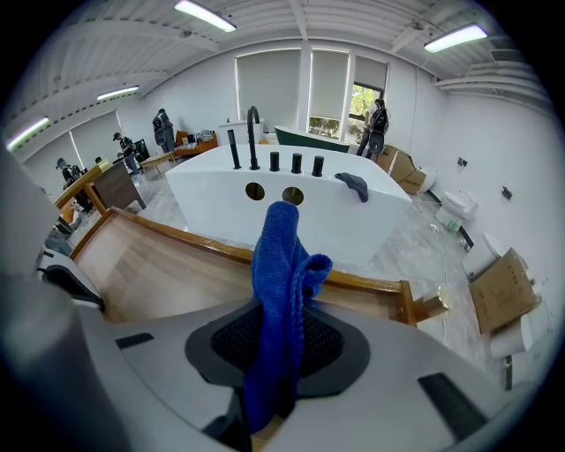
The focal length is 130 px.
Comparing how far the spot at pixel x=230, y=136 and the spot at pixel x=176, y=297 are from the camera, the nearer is the spot at pixel x=176, y=297.
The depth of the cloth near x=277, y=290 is 0.09 m.
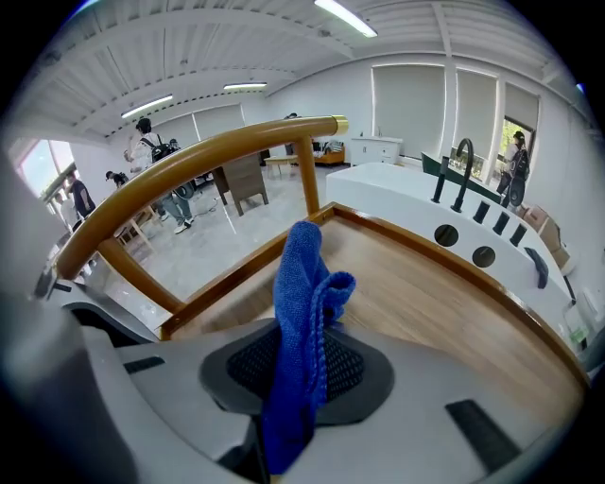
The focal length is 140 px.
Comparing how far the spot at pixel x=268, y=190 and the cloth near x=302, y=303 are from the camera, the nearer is the cloth near x=302, y=303.
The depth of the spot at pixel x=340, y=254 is 0.16 m.
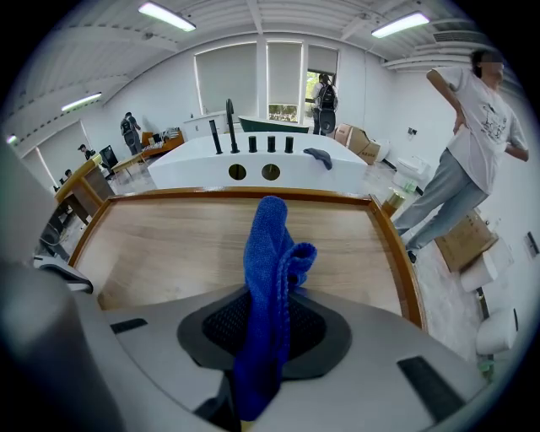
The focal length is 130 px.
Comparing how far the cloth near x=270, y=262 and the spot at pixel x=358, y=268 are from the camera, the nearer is the cloth near x=270, y=262.
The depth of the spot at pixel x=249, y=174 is 0.73 m.
